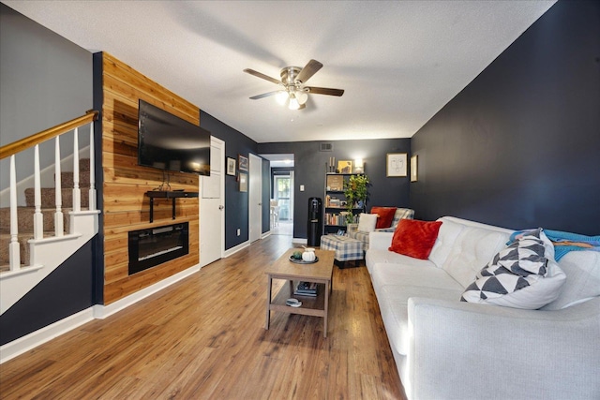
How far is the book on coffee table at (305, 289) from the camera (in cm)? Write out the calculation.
Opposite edges: (294, 288), (317, 290)
Real size ≈ 21.9 cm
Size in the image = √((317 − 294)² + (290 − 288)²) = 23 px
Focal length ≈ 240 px
Distance = focal length × real size / size in the image = 240 × 21.9 / 23 = 228.5 cm
